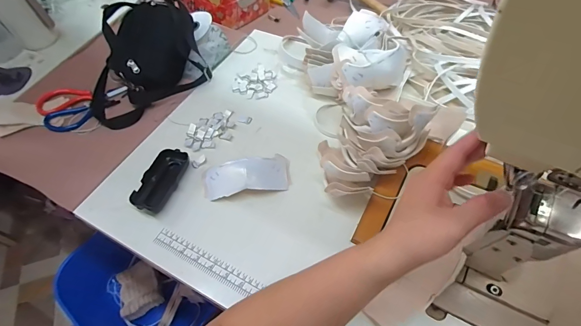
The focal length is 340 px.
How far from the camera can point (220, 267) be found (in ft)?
1.53

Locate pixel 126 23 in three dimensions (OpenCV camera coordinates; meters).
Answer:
(-0.346, -0.293, 0.713)

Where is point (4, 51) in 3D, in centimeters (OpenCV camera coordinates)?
(-64.2, -24.9, 75.9)

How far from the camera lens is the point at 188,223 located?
50.9 cm

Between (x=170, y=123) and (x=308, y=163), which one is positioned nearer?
(x=308, y=163)

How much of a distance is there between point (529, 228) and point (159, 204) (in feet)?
1.54

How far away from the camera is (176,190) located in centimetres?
54.1

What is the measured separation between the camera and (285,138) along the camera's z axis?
598mm

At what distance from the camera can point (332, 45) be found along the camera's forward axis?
58.4cm

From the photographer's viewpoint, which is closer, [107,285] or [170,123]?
[170,123]

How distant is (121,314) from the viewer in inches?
42.41

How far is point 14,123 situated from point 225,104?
40.7 cm

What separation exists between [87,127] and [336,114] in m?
0.51

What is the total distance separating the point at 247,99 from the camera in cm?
65.6

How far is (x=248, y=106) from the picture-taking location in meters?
0.65

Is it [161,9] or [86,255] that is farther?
[86,255]

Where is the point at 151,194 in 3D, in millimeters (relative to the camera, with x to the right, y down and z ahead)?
(-218, 49, 531)

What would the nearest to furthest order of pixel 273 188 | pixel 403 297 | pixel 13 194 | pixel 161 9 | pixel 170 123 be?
1. pixel 403 297
2. pixel 273 188
3. pixel 170 123
4. pixel 161 9
5. pixel 13 194

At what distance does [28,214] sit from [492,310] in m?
1.55

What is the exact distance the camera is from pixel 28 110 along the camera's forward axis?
666 mm

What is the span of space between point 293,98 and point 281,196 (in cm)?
21.6

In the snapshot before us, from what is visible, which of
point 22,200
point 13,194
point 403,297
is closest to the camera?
point 403,297

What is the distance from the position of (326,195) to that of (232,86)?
0.996 ft
